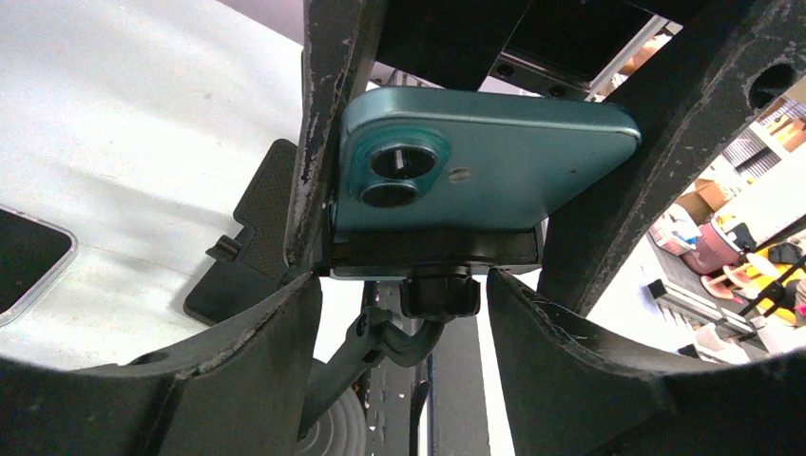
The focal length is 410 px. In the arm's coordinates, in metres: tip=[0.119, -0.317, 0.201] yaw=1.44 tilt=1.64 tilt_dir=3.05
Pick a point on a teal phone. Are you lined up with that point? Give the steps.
Teal phone: pixel (494, 161)
Going straight down, the gripper lands at: (371, 309)
Offset right in the image: about -0.010 m, after correcting for the viewing angle (in raw pixels, the point is right of the landing spot)
Offset up in the image: about -0.015 m, after correcting for the viewing angle (in raw pixels, the point is above the landing spot)
Image right, in the arm's axes = (cos(yaw), sin(yaw)) = (cos(1.44), sin(1.44)) = (0.130, 0.991)
Image up, in the arm's axes = (-sin(yaw), cos(yaw)) = (-0.991, 0.130)
Move = offset right * image right + offset up * image up = -0.010 * (0.130, 0.991) + (-0.015) * (-0.991, 0.130) = (0.014, -0.012) m
Target = tip + move = (0.119, -0.317) + (0.014, -0.012) = (0.133, -0.329) m
Length of the move = sqrt(0.014^2 + (-0.012)^2) = 0.018 m
Lined up (within 0.02 m)? 0.018 < 0.02, so yes
